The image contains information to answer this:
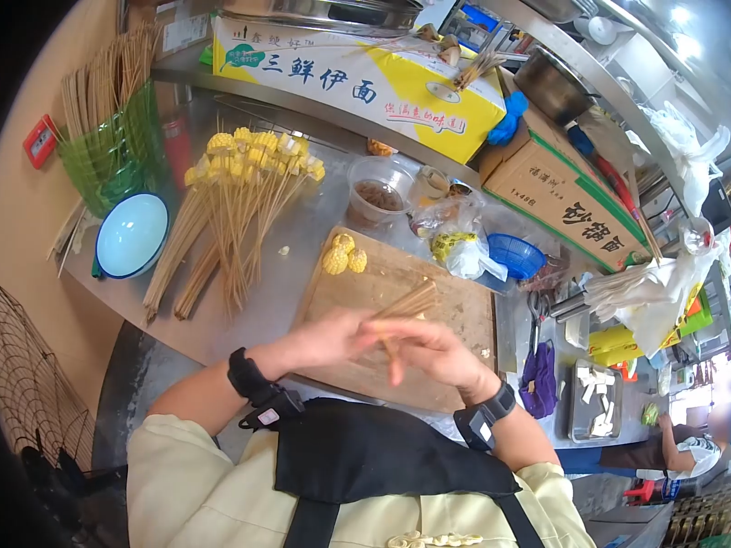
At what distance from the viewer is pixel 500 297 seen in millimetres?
704

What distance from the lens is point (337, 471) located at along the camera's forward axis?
177mm

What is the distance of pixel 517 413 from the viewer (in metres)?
0.284

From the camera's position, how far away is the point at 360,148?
820mm

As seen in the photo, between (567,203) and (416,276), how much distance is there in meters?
0.363

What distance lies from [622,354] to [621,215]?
0.722 meters

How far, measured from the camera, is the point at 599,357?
0.750 metres

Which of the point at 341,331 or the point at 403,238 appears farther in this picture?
the point at 403,238

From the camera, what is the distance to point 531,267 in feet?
2.142

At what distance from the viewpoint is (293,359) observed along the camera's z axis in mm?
284

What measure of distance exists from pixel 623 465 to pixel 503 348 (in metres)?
1.641

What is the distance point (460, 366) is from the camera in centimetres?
28.2

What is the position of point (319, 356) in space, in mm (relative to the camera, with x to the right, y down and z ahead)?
(-51, 89, 294)

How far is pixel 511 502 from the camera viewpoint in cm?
16.8

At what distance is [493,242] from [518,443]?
57.0 cm

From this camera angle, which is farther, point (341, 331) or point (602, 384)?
point (602, 384)

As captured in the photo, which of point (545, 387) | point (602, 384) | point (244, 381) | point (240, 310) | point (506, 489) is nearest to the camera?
point (506, 489)

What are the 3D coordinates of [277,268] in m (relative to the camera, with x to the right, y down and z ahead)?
(-0.189, -0.012, 0.581)

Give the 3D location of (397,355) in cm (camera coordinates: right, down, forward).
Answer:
(3.4, 9.1, 30.4)

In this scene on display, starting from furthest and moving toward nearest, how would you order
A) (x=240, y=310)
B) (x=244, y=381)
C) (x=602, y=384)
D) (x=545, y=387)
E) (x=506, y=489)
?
(x=602, y=384) → (x=545, y=387) → (x=240, y=310) → (x=244, y=381) → (x=506, y=489)

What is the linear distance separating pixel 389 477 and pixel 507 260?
63.6 centimetres

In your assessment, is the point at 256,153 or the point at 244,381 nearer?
the point at 244,381

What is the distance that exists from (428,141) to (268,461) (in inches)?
18.66
